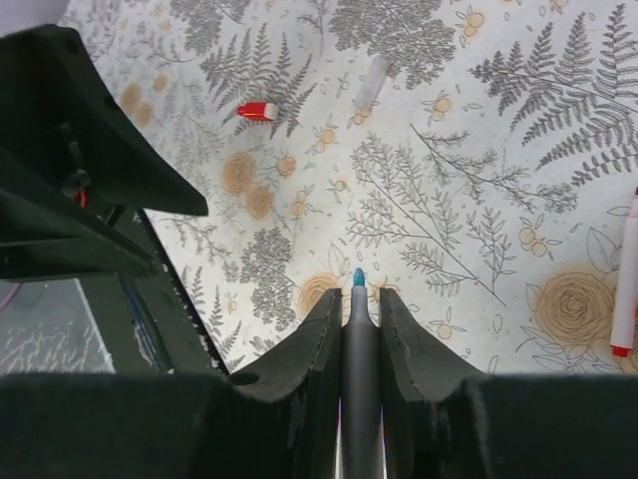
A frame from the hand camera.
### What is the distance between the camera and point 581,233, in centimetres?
22.4

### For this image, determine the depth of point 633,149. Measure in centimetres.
21.4

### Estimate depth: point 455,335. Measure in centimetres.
25.9

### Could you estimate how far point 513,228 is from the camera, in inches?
9.7

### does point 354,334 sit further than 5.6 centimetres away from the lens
Yes

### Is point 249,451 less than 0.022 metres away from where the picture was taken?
No

